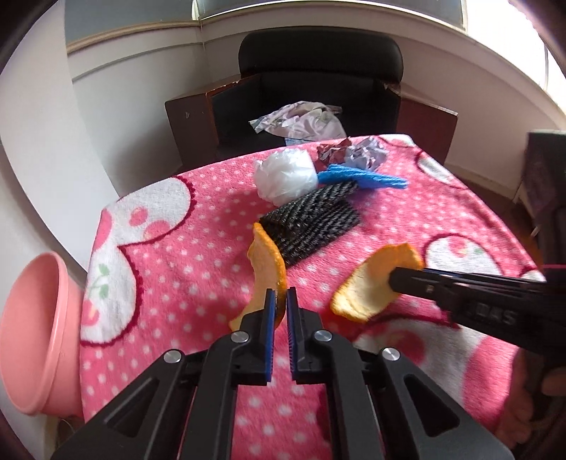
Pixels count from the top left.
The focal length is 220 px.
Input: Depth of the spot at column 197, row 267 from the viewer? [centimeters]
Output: Roughly 18.2 cm.
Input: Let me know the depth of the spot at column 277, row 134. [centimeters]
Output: Roughly 66.0 cm.
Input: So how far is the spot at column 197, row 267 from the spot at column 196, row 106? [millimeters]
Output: Somewhere around 621 mm.
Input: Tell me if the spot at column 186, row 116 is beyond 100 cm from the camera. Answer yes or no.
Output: no
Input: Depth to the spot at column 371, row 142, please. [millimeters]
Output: About 248 mm from the camera.
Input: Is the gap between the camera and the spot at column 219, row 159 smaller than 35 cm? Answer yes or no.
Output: no
